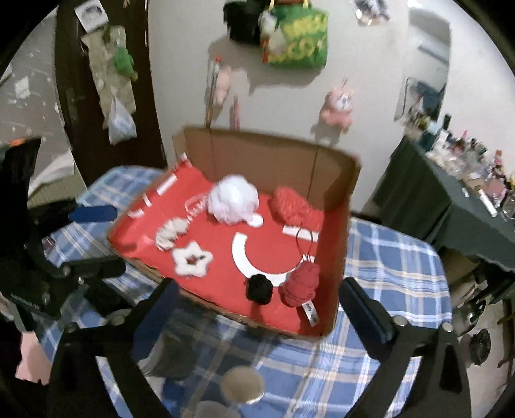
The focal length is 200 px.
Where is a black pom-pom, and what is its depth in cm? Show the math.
Location: (260, 288)
Endpoints: (247, 287), (272, 290)
Size in pixels = √((272 - 247)² + (290 - 287)²) = 25 px
Real size ≈ 3.3 cm
Depth = focal length · real size / size in pixels = 200 · 3.3 / 25 = 26.4 cm
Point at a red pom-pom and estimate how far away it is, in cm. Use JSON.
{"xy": [299, 289], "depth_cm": 24.5}
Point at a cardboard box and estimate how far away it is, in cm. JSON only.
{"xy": [322, 174], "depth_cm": 33.3}
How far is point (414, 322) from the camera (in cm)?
21.6
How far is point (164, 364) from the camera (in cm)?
12.2
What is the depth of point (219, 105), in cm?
113.2
